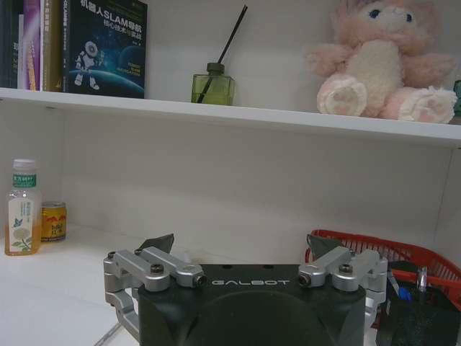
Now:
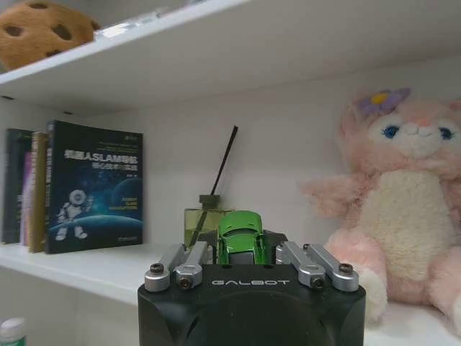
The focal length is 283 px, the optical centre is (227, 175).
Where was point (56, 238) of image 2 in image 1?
[75, 82]
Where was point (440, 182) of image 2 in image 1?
[398, 51]
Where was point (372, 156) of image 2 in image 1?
[359, 31]
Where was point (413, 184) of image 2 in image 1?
[383, 49]
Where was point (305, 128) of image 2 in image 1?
[303, 15]
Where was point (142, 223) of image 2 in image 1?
[144, 91]
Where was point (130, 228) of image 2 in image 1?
[134, 91]
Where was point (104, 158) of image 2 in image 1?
[114, 19]
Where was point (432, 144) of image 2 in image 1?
[400, 22]
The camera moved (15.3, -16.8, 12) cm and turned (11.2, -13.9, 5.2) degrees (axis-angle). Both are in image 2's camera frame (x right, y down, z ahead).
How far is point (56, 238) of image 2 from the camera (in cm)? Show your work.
Same point in image 1: (75, 82)
Lens distortion: small
Without the rotation = (75, 82) rotated by (-11.2, 13.9, -5.2) degrees = (154, 155)
Disparity in x = 154 - 56 = 98 px
Pixels from centre = 154 - 227 = -73 px
Depth = (focal length * move right - pixels from centre * move ahead) / disparity = (283 * 15.3 - (-73) * 12) / 98 = (4329.9 - (-876)) / 98 = 5205.9 / 98 = 53.1 cm
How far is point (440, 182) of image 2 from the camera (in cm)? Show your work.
Same point in image 1: (398, 51)
Lens distortion: small
Without the rotation = (398, 51) rotated by (-11.2, 13.9, -5.2) degrees = (479, 76)
Disparity in y = 76 - 182 = -106 px
Pixels from centre = 76 - 175 = -99 px
Depth = (focal length * move down - pixels from centre * move ahead) / disparity = (283 * (-16.8) - (-99) * 12) / (-106) = (-4754.4 - (-1188)) / (-106) = -3566.4 / (-106) = 33.6 cm
